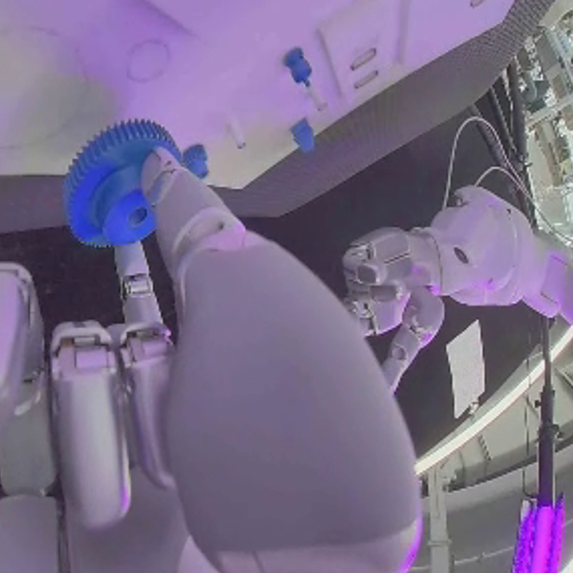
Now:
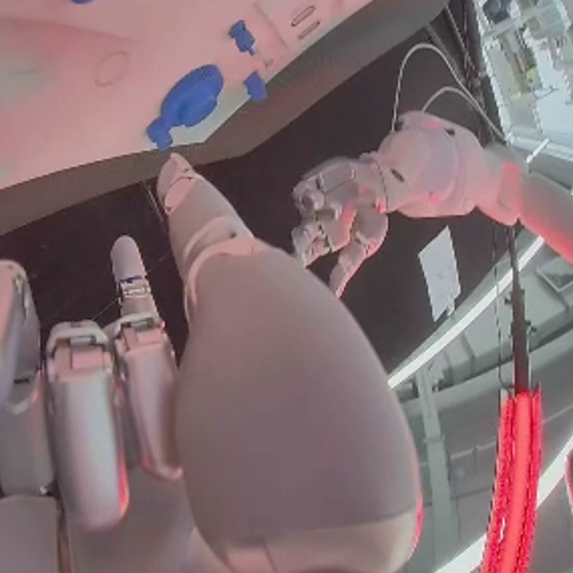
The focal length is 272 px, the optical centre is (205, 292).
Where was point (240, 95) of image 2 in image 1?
[287, 142]
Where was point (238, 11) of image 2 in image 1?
[297, 33]
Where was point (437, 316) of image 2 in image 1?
[458, 414]
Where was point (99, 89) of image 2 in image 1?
[130, 82]
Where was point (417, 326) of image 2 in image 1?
[436, 423]
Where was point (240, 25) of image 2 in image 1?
[297, 52]
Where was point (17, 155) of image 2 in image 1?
[28, 137]
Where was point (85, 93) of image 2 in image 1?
[113, 82]
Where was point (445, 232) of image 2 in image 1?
[475, 325]
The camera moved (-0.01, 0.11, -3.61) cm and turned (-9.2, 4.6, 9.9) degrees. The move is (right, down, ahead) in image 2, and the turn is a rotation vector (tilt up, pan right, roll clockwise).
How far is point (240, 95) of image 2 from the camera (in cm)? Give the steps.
Same point in image 1: (287, 142)
Lens distortion: too large to triangulate
Estimated depth: about 30.5 cm
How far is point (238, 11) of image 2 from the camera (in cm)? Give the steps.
Same point in image 1: (297, 33)
Lens distortion: too large to triangulate
Estimated depth: about 14.7 cm
